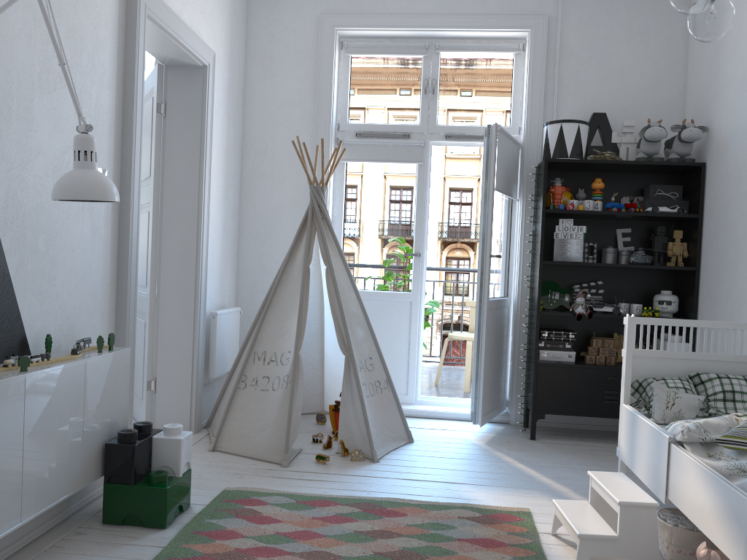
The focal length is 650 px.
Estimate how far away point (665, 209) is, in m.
3.804
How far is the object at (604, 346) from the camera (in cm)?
403.0
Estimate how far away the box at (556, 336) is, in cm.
401.8
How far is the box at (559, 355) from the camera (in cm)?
402.0
